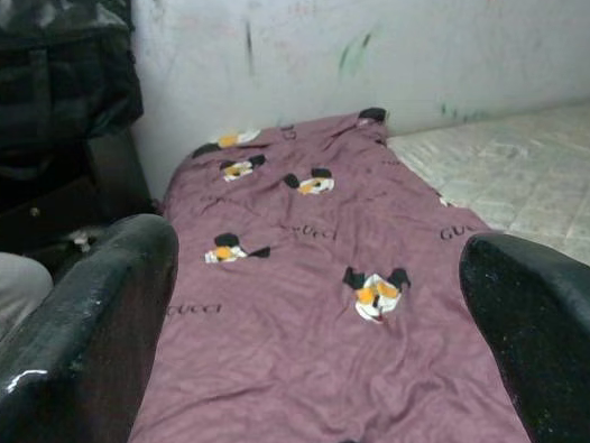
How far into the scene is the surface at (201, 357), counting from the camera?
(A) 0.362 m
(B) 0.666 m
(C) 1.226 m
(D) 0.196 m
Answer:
(B)
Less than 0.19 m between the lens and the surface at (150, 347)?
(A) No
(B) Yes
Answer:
(B)
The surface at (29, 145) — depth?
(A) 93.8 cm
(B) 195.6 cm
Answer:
(A)
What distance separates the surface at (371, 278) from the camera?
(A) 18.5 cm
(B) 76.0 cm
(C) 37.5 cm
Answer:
(B)
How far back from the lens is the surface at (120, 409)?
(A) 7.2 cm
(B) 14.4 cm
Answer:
(A)
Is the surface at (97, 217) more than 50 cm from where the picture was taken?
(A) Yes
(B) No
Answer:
(A)
